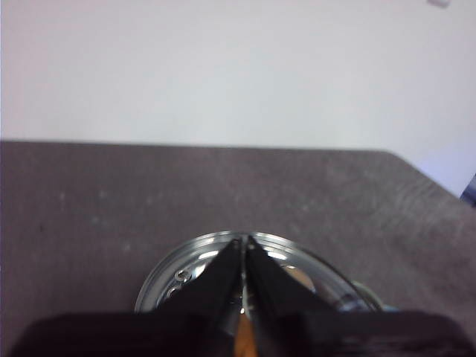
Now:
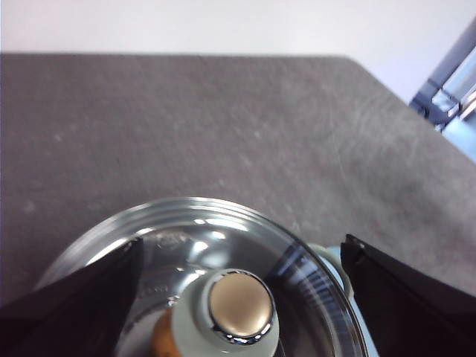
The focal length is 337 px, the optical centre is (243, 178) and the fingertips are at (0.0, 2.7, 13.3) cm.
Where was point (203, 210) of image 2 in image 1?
[261, 245]
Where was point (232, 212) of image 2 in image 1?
[284, 248]
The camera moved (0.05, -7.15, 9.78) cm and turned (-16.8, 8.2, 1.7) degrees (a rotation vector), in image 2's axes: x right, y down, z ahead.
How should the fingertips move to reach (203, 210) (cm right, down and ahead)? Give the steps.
Match in image 1: (261, 245)
Lens distortion: small
With the camera's turn undone = (261, 245) rotated by (16.8, -8.2, -1.7) degrees = (213, 145)
Disparity in y = 145 − 210 = -65 px
Pixels from centre = 145 − 178 = -33 px
Depth = (focal length × move down − pixels from centre × move ahead) / disparity = (337 × (-7.15) − (-33) × 9.78) / (-65) = (-2409.55 − (-322.74)) / (-65) = -2086.81 / (-65) = 32.1 cm
Right of the camera = (x − centre x) × depth / focal length = (203 − 243) × 32.1 / 337 = -3.8 cm
Down from the camera = (y − centre y) × depth / focal length = (210 − 178) × 32.1 / 337 = 3.0 cm
From the fingertips = (right, down, depth) − fingertips = (-3.8, 3.0, 32.1) − (0.0, 2.7, 13.3) = (-3.8, 0.3, 18.8) cm
If I closed now, would that point be between the fingertips? no
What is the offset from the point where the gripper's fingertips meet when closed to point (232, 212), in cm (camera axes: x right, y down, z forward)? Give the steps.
Match in image 1: (284, 248)
Lens distortion: small
With the camera's turn undone = (284, 248) rotated by (16.8, -8.2, -1.7) degrees = (236, 147)
Disparity in y = 147 − 212 = -65 px
Pixels from centre = 147 − 178 = -31 px
Depth = (focal length × move down − pixels from centre × move ahead) / disparity = (337 × (-7.15) − (-31) × 9.78) / (-65) = (-2409.55 − (-303.18)) / (-65) = -2106.37 / (-65) = 32.4 cm
Right of the camera = (x − centre x) × depth / focal length = (232 − 243) × 32.4 / 337 = -1.1 cm
Down from the camera = (y − centre y) × depth / focal length = (212 − 178) × 32.4 / 337 = 3.3 cm
From the fingertips = (right, down, depth) − fingertips = (-1.1, 3.3, 32.4) − (0.0, 2.7, 13.3) = (-1.1, 0.6, 19.1) cm
If I closed now, would that point be between the fingertips? no
